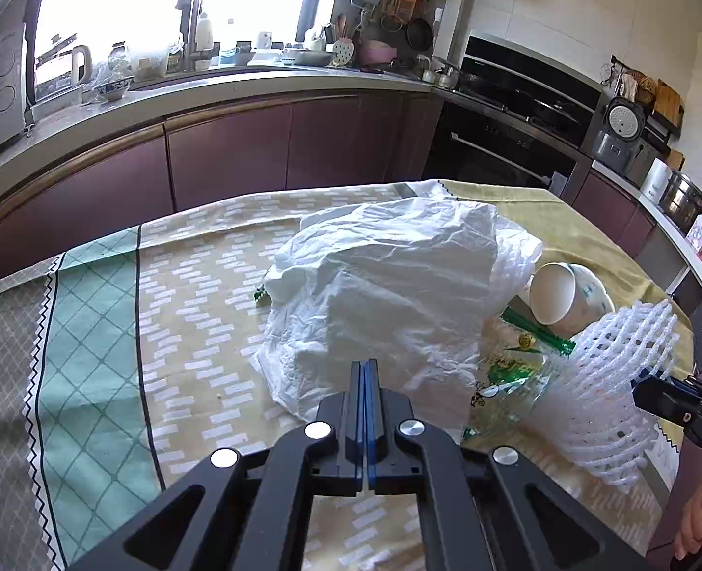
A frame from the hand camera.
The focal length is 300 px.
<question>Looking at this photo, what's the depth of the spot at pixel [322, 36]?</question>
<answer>115 centimetres from the camera.</answer>
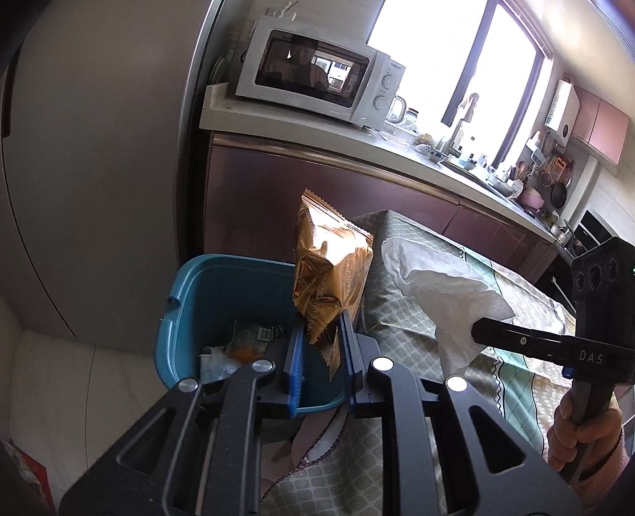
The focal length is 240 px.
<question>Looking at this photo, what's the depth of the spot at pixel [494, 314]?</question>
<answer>16 centimetres from the camera.</answer>
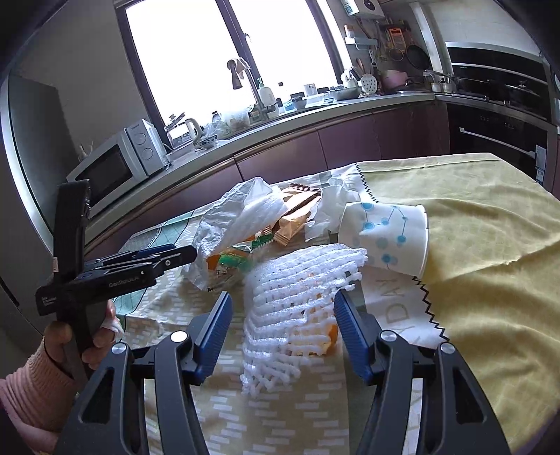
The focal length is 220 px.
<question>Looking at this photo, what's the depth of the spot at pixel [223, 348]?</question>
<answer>17 centimetres from the camera.</answer>
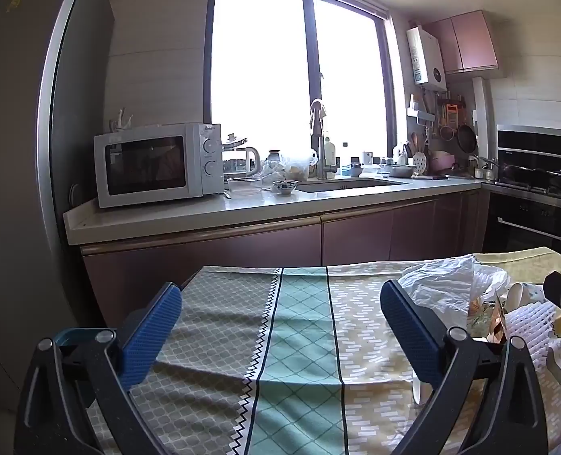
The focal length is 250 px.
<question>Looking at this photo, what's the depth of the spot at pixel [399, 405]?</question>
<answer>17 centimetres from the camera.</answer>
